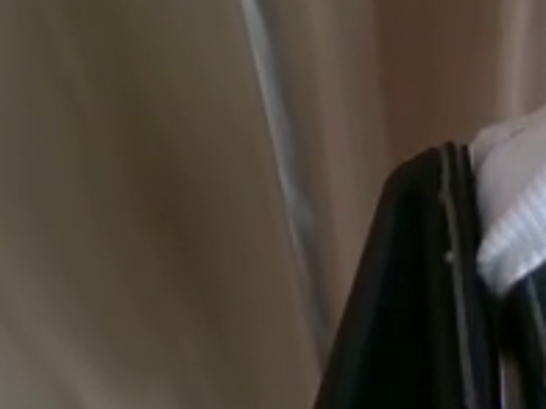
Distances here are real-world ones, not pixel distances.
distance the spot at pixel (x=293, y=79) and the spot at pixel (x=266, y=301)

Approx. 29.9 centimetres

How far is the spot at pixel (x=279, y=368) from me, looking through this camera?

Approx. 103.6 centimetres

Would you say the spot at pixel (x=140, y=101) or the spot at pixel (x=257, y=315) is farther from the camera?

The spot at pixel (x=257, y=315)

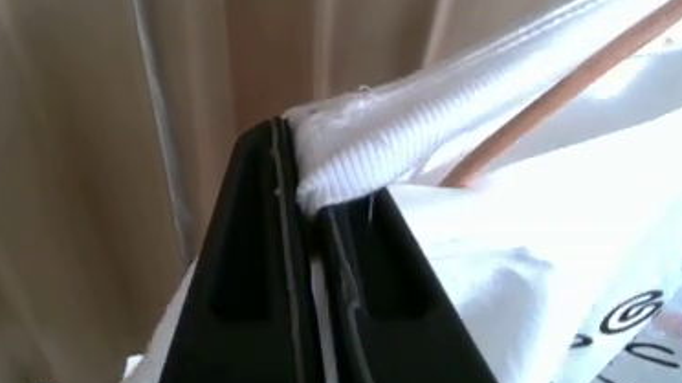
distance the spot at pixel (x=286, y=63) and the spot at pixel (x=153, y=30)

Approx. 19.7 centimetres

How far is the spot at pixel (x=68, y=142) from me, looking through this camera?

Approx. 72.1 centimetres

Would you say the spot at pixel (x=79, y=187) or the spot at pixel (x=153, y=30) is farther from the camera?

The spot at pixel (x=79, y=187)

